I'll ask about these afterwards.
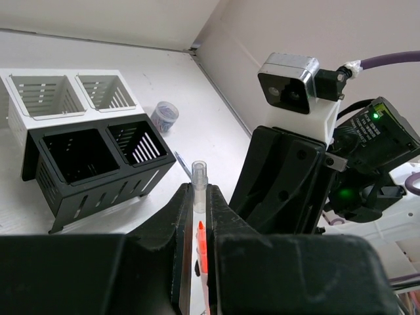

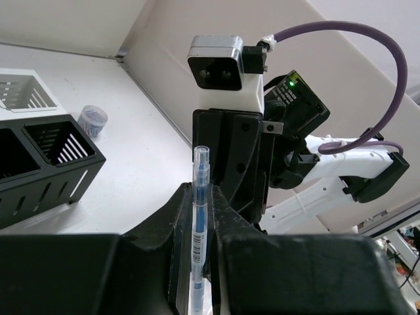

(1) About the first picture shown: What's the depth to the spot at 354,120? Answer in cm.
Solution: 24.2 centimeters
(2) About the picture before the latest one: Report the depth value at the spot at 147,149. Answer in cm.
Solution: 46.7 centimeters
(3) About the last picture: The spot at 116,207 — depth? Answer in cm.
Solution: 53.5 centimeters
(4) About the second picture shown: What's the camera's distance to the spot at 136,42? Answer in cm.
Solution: 97.2 centimeters
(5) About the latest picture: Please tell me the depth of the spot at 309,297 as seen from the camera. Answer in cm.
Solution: 2.9 centimeters
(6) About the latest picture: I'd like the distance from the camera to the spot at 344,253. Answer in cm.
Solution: 3.2 centimeters
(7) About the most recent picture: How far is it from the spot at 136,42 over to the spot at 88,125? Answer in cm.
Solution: 53.8 centimeters
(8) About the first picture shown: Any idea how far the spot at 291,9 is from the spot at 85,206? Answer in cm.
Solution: 77.3 centimeters
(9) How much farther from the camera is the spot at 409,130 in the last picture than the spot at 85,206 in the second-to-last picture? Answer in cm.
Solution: 26.9 centimeters
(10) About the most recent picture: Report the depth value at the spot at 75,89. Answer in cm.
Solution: 68.5 centimeters
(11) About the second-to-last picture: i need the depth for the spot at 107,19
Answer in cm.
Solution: 67.9 centimeters
